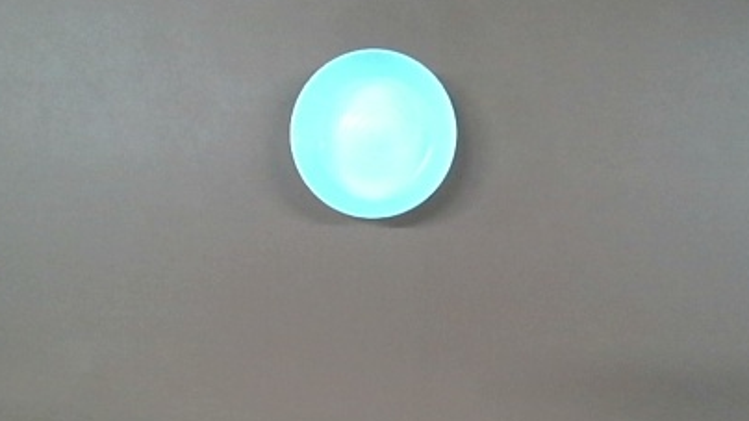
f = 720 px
Question: Need depth of the blue bowl from the camera.
Answer: 55.3 cm.

Question: Quick check: width of the blue bowl?
Answer: 11.9 cm.

